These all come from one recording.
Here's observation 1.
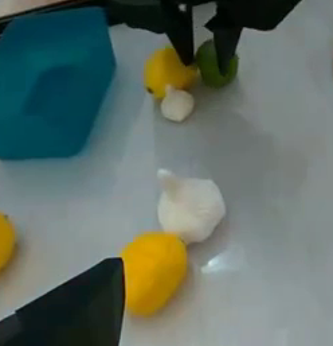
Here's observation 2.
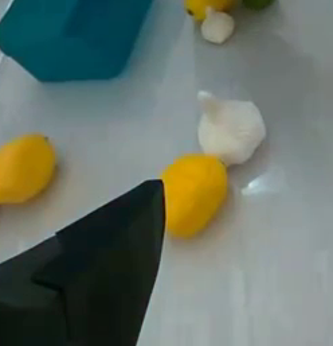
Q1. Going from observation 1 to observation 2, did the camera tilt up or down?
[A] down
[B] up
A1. A

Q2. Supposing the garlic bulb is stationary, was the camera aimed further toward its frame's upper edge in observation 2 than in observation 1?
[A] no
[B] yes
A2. A

